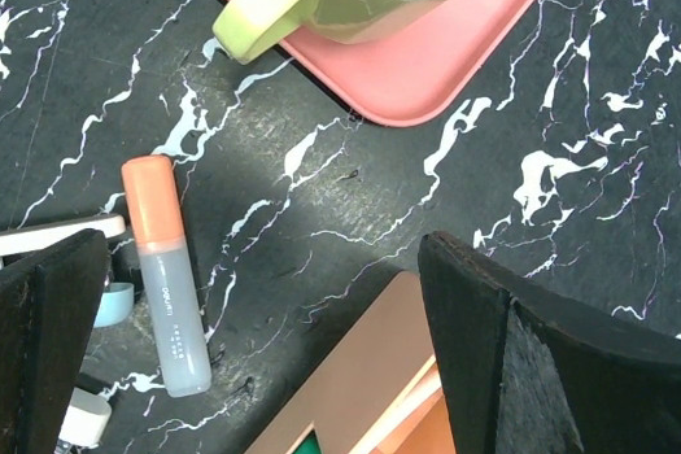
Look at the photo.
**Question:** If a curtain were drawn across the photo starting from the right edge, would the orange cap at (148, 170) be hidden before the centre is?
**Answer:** no

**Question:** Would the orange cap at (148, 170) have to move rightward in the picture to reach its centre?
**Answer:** yes

